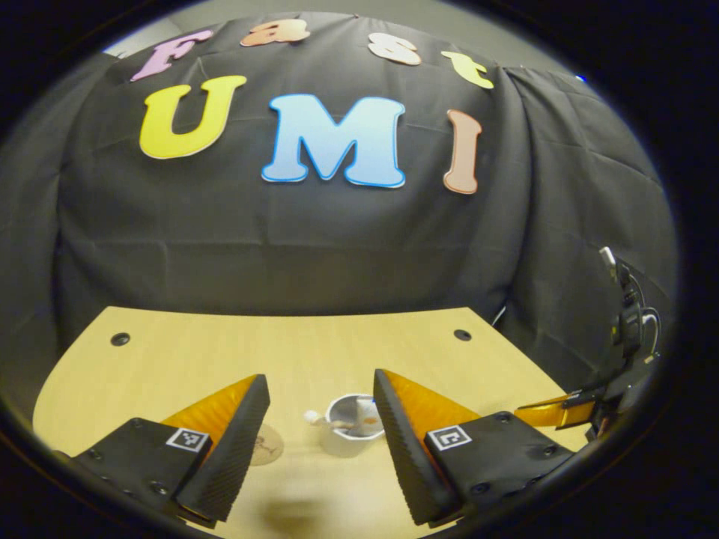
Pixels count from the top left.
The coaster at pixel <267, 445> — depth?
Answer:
24.5 cm
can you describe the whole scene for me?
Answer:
a gripper with two black and orange fingers is reaching over a light wooden table with a white container and a round brown disc on it. behind the table hangs a black curtain with big colorful letters spelling out fast umi. another piece of robotic equipment is visible on the right side.
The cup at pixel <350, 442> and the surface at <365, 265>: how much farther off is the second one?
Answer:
45.8 cm
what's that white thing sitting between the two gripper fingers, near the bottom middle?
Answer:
a white cup or small bucket
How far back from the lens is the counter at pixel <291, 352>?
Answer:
48.5 cm
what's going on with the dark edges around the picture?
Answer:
fisheye lens with black corners
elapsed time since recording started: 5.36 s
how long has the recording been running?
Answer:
5.36 s
